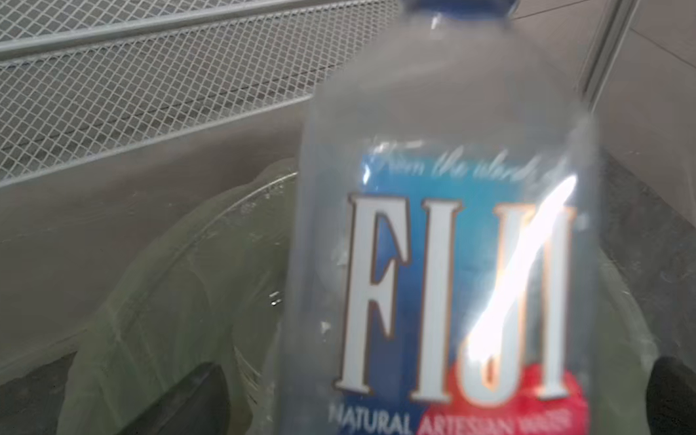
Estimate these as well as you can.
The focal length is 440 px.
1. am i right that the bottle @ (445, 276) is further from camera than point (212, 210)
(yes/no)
No.
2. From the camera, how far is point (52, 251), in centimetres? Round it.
Approx. 47 cm.
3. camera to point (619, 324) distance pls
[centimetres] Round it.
Approx. 22 cm.
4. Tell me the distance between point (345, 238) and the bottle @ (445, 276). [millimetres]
Approx. 19 mm.
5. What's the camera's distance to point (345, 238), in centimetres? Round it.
Approx. 8 cm.
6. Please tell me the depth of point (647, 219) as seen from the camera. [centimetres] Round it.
Approx. 60 cm.
